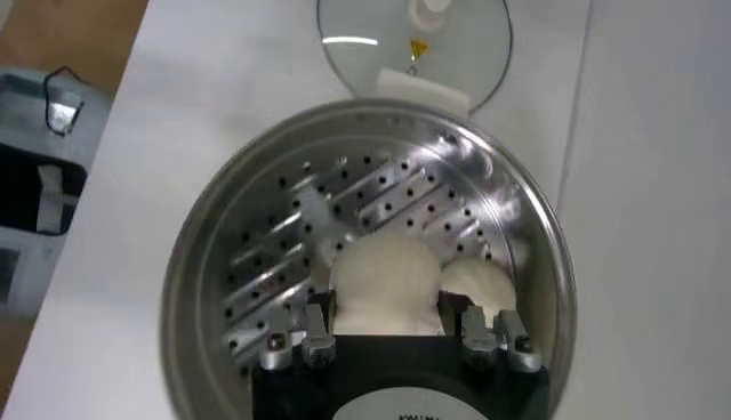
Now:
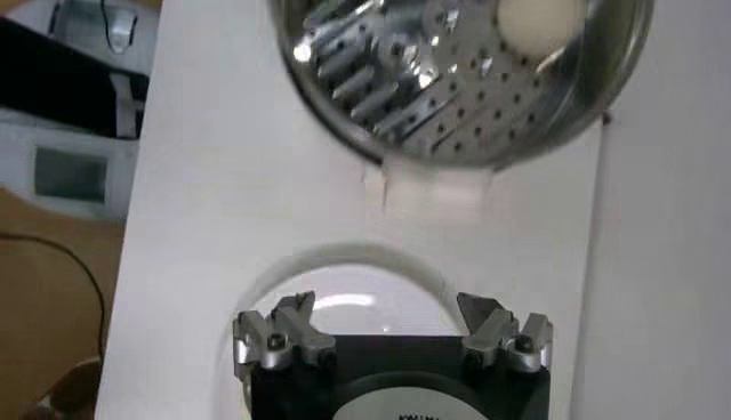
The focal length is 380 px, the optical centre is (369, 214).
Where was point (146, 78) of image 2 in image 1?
[83, 170]
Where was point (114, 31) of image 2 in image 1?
[56, 112]
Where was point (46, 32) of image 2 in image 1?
out of view
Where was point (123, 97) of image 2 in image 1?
[51, 190]
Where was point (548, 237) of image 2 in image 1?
out of view
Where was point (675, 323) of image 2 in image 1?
out of view
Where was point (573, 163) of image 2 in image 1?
hidden
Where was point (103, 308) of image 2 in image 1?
out of view
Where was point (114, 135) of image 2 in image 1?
[33, 229]
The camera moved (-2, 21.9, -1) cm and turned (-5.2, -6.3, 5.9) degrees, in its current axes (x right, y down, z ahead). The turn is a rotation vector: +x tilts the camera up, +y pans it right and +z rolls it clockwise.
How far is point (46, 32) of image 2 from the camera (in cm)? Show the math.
Same point in image 1: out of view, so can't triangulate
Depth ≈ 93.9 cm
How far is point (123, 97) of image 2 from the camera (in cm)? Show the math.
Same point in image 1: (51, 190)
Lens distortion: small
Without the rotation = (51, 190) rotated by (5.2, 6.3, -5.9) degrees = (112, 187)
Disparity in y = 187 − 97 = 90 px
Pixels from centre = 187 − 214 = -27 px
Depth = (focal length × move down − pixels from centre × move ahead) / disparity = (380 × 21.9 − (-27) × (-1)) / 90 = (8322 − 27) / 90 = 8295 / 90 = 92.2 cm
